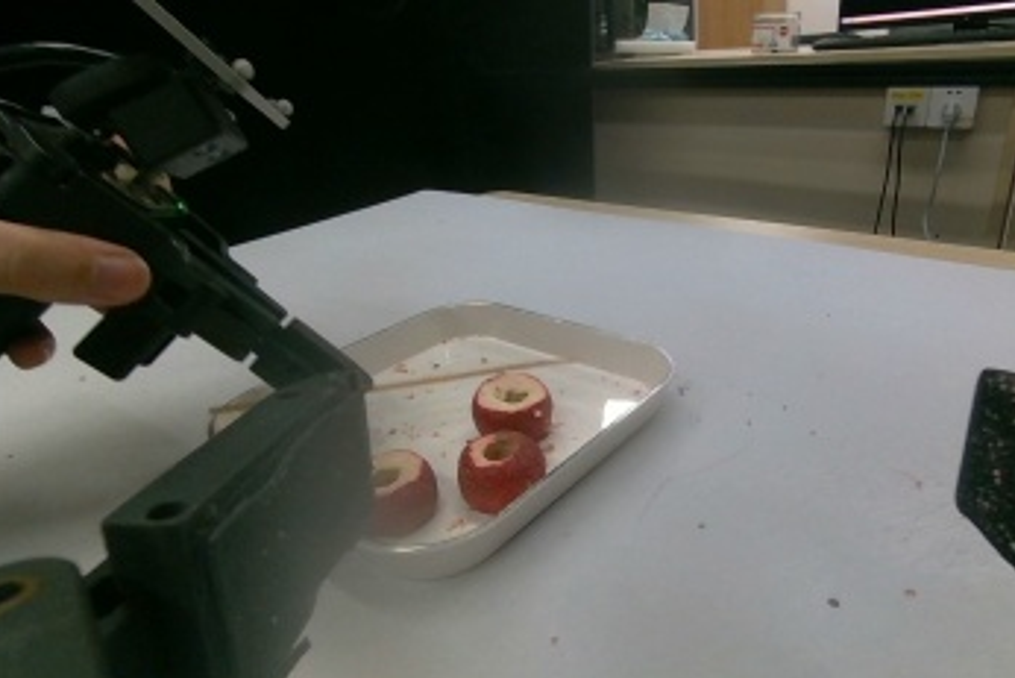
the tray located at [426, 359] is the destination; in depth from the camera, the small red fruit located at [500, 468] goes farther
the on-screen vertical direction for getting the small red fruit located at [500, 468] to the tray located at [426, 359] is up
